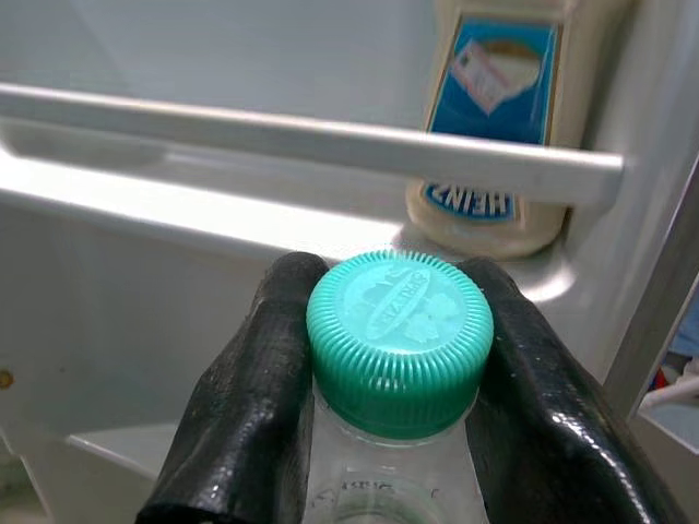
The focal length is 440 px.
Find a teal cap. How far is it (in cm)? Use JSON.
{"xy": [399, 321], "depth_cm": 6.9}
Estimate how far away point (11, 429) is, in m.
0.333
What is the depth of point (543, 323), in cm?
7.0
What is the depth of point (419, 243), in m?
0.182
